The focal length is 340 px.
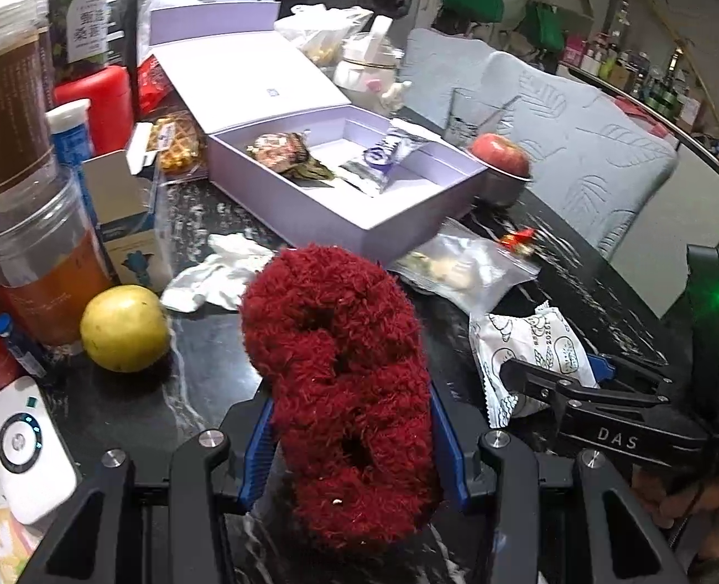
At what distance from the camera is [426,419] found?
0.311ft

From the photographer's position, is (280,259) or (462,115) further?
(462,115)

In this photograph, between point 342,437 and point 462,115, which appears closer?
point 342,437

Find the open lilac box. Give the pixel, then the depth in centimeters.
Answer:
(407, 210), 25.4 centimeters

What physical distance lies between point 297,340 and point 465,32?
226.9cm

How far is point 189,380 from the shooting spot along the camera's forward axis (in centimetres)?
18.8

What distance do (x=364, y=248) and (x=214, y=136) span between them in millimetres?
212

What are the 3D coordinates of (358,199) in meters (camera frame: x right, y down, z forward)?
(-0.001, -0.099, 0.352)

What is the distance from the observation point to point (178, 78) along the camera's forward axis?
1.016 feet

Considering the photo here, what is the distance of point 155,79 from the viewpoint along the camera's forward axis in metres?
0.33

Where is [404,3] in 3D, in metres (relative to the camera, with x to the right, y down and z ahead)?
(0.304, -1.834, 1.568)

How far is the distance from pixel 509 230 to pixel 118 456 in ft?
1.34

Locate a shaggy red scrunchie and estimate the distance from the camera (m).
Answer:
(341, 370), 0.098 m

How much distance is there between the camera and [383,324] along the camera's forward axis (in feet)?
0.33

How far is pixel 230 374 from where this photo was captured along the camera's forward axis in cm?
19.8

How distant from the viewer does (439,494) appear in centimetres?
9.0

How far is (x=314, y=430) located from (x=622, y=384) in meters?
0.21

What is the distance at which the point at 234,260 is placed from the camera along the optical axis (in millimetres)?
240

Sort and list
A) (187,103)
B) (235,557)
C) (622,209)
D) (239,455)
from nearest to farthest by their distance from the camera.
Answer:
(239,455) < (235,557) < (187,103) < (622,209)
